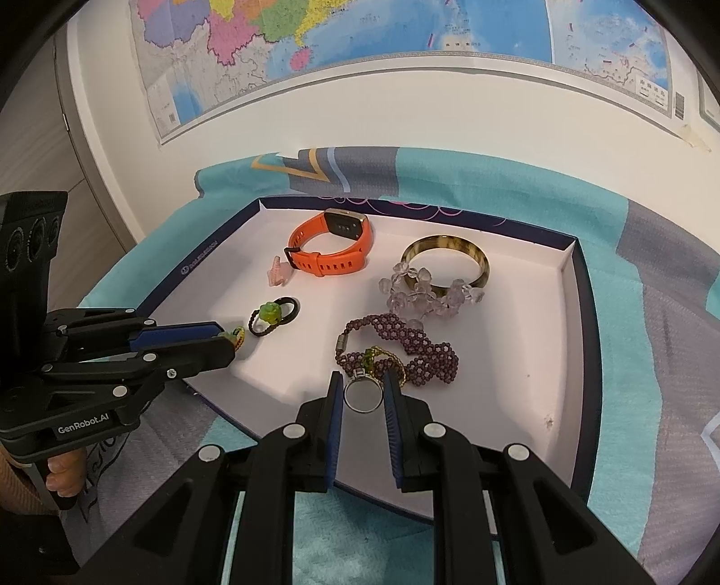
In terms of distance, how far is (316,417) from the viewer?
89 millimetres

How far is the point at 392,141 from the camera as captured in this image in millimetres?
268

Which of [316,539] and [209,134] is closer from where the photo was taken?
[316,539]

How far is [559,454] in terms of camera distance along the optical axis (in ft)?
0.297

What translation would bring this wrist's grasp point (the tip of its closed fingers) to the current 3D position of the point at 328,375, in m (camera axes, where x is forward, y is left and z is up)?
(0.017, 0.019, 0.002)

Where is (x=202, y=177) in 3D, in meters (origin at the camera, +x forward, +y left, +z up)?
(0.430, 0.314, 0.264)

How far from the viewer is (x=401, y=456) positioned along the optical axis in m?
0.071

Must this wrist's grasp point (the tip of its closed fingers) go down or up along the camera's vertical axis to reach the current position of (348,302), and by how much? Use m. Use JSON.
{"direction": "up", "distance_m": 0.042}

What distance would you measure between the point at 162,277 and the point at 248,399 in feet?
0.722

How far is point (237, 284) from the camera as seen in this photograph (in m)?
0.213

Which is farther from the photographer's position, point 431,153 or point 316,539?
point 431,153

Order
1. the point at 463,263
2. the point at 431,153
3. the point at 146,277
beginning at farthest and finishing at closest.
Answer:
1. the point at 146,277
2. the point at 431,153
3. the point at 463,263

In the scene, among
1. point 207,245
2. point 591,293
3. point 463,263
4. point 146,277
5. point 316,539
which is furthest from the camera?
point 146,277

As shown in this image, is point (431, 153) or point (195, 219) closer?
point (431, 153)

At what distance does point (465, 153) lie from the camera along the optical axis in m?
0.234

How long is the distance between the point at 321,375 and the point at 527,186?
9.68 inches

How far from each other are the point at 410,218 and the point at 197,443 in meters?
0.216

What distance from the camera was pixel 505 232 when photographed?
0.173 metres

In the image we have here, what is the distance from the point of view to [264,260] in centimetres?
22.8

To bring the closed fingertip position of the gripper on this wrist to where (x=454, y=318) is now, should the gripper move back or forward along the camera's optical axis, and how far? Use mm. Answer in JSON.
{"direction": "forward", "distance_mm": 27}

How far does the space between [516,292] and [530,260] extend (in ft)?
0.120

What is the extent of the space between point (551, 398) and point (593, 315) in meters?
0.049

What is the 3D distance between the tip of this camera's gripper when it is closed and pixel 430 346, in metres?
0.041

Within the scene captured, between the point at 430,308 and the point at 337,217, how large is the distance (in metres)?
0.115

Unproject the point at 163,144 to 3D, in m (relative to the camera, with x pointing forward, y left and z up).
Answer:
(0.456, 0.494, 0.416)

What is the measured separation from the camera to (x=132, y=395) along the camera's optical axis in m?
0.080

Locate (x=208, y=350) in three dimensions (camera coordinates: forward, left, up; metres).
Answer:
(0.129, 0.081, -0.021)
